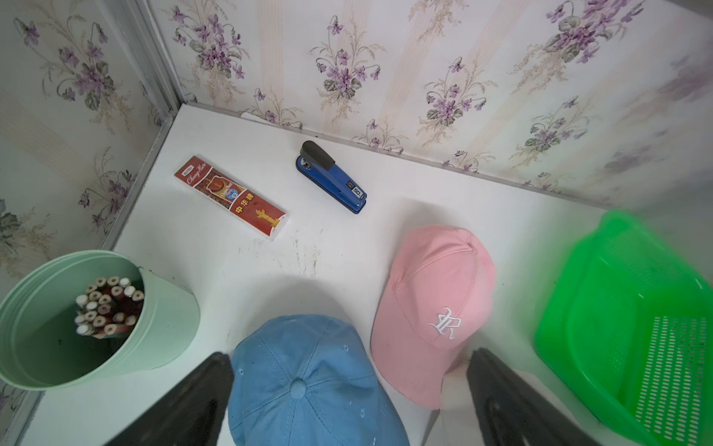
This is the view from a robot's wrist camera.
Estimate the true distance between pixel column 379, row 325 and pixel column 152, row 126.

Approx. 55.1 cm

How far from the camera would you say pixel column 421, row 93 is?

Approx. 47.3 cm

Pixel column 473, row 43 and pixel column 583, row 204: distance?

Approx. 52.9 cm

Measure pixel column 94, row 155 to pixel column 146, row 277, straight line.

Approx. 28.1 cm

